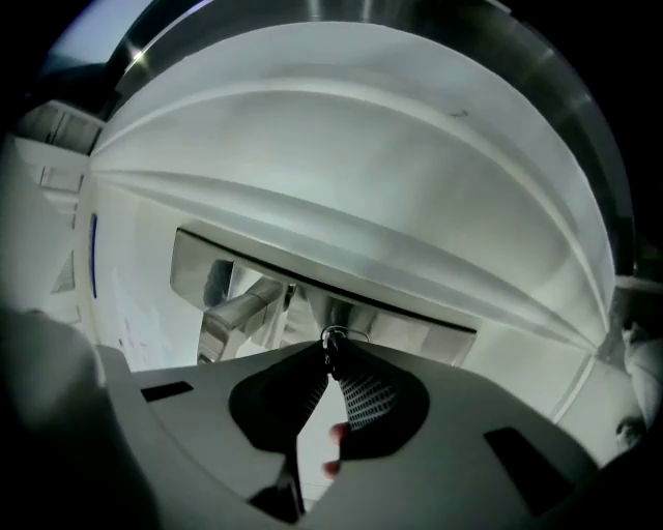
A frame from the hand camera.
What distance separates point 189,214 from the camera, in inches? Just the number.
4.0
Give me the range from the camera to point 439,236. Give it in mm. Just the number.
80
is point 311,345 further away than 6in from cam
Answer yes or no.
No.
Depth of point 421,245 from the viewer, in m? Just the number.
0.084
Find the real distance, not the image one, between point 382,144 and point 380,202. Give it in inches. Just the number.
1.3
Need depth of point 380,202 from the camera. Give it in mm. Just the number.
80
